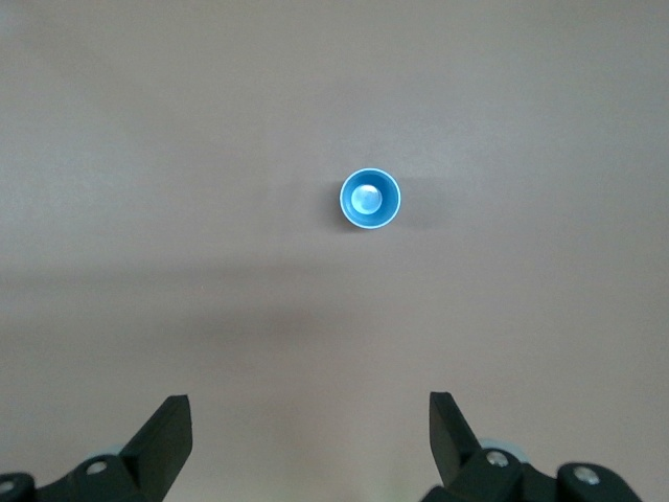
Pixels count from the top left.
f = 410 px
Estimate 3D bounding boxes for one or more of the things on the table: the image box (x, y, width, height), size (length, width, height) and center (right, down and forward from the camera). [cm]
blue cup: [340, 168, 60, 61]; [8.7, 8.3, 4.6]; [5.2, -7.8, 60.8] cm

